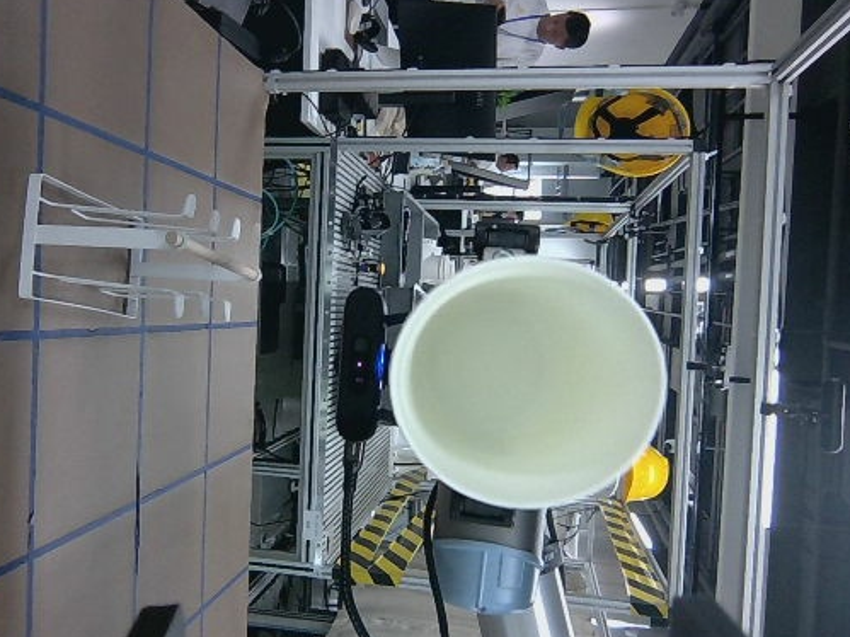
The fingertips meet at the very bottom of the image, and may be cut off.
How far away along the pointing direction is the pale cream IKEA cup from the gripper fingertips? Reply in plain English. The pale cream IKEA cup: 20.9 centimeters.
If you want to line up with the pale cream IKEA cup, is it a left or a right move? Reply in plain English. Confirmed: right.
